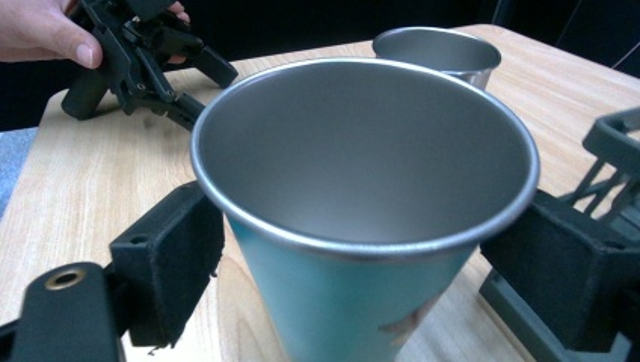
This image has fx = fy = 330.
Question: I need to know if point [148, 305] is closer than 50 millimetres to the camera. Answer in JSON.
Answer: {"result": false}

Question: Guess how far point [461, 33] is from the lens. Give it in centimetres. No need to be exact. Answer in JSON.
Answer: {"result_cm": 22}

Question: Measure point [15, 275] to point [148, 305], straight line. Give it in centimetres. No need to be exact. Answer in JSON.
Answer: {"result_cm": 18}

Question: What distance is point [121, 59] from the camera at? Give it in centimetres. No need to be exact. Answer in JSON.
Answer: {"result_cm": 22}

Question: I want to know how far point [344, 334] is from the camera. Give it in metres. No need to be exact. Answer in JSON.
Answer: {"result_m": 0.08}

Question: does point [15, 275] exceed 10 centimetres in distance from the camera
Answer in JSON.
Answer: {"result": true}

